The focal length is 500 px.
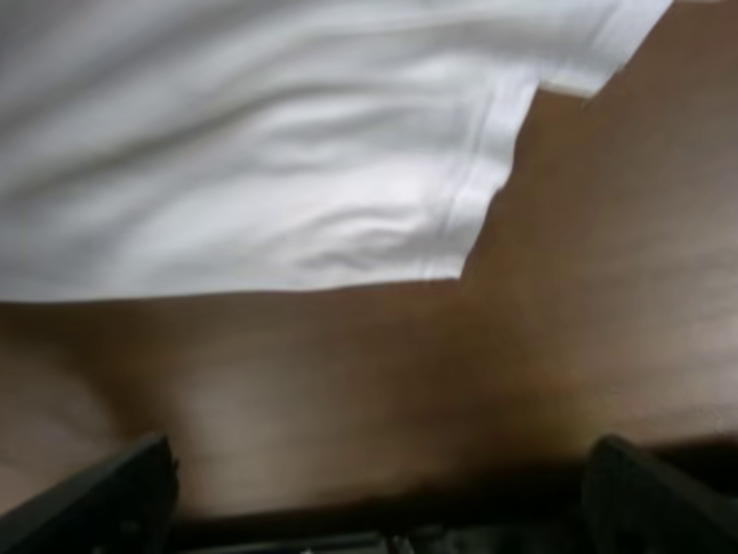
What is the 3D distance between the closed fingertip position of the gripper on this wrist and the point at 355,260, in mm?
196

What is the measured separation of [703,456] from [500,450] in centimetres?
11.7

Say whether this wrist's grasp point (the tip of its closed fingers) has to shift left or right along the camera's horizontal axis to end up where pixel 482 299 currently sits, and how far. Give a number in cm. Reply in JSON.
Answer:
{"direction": "right", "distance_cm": 6.2}

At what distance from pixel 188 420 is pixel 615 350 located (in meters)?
0.291

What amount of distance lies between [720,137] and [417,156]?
140 millimetres

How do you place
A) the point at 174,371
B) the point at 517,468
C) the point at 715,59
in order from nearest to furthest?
1. the point at 715,59
2. the point at 517,468
3. the point at 174,371

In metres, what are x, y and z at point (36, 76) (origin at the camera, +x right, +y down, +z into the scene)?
(-0.189, -0.114, 0.285)

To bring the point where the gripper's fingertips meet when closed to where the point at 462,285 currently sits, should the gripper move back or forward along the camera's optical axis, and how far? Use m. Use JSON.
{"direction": "forward", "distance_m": 0.183}

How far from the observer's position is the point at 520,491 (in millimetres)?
326

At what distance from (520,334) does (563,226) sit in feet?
0.219

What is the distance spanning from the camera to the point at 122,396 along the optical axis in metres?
0.370

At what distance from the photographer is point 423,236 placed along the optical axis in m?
0.272

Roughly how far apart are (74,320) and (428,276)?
251 mm

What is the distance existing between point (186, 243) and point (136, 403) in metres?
0.144

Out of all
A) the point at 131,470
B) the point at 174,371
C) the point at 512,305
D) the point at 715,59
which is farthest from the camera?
the point at 174,371

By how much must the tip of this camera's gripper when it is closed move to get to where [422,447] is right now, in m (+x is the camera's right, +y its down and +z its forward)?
(0.033, 0.078, 0.235)

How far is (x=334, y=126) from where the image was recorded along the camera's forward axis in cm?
25.9

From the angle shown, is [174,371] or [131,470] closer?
[131,470]

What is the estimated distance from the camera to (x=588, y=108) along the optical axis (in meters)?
0.230

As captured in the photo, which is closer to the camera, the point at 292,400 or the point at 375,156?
the point at 375,156

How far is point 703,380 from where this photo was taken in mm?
270

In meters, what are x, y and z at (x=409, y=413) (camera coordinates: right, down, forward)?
(0.026, 0.088, 0.321)

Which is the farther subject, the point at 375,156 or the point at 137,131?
the point at 137,131

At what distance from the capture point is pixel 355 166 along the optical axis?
26.5cm

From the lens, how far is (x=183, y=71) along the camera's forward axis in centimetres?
26.5

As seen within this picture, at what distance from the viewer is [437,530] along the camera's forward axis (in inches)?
13.17

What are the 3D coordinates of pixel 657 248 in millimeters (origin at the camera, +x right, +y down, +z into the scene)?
(146, -14, 248)
